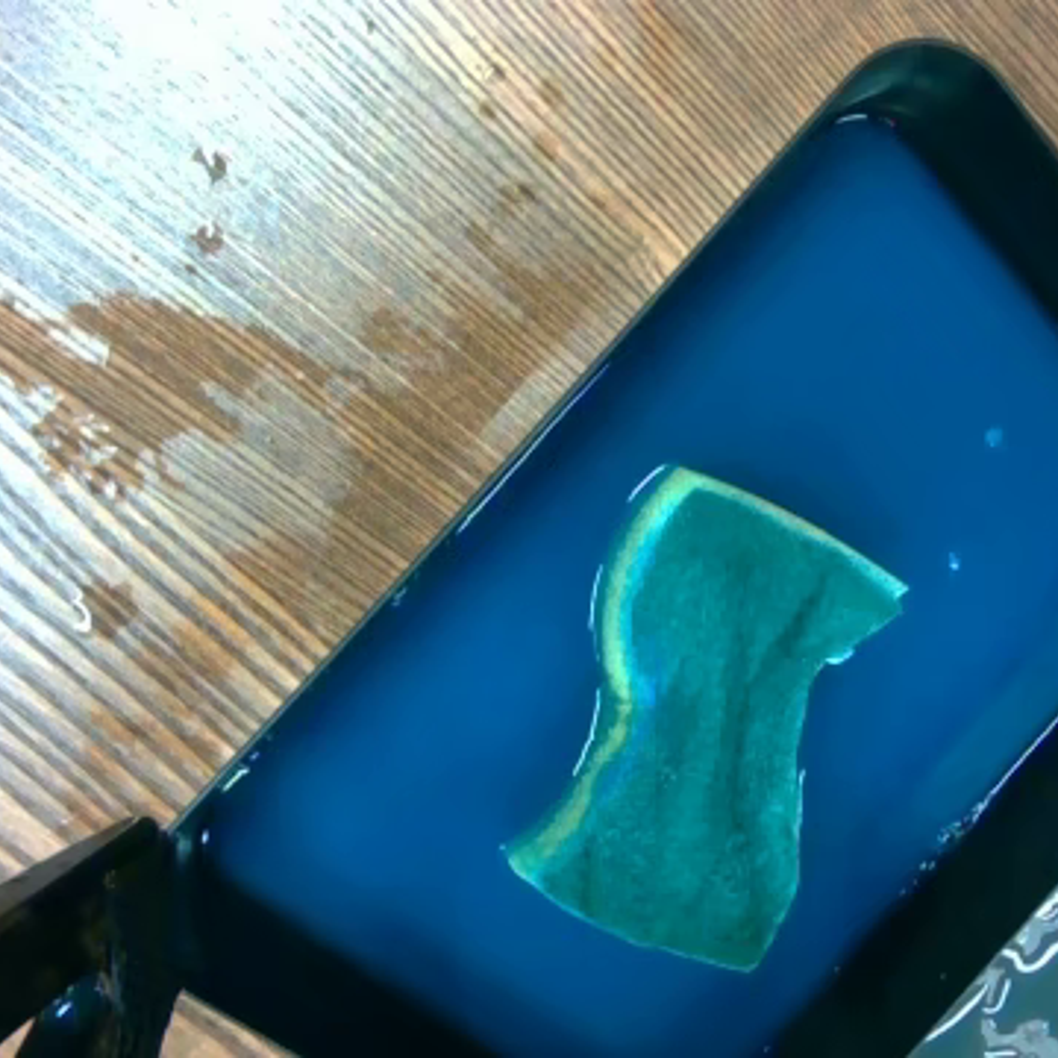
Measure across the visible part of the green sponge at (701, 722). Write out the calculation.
Physical size: about 11.2 cm
Edge pixels: (623, 935), (779, 510)
Apparent size = sqrt((779 - 623)^2 + (935 - 510)^2) = 453 px
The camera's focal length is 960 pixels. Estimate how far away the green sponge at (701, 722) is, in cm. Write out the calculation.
Distance from the camera = focal length * physical size / apparent size = 960 * 11.2 / 453 = 23.7 cm
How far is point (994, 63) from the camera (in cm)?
25.3
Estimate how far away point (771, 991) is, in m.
0.281
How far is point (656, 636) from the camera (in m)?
0.227
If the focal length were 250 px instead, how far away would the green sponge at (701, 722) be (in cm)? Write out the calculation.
Distance from the camera = focal length * physical size / apparent size = 250 * 11.2 / 453 = 6.2 cm
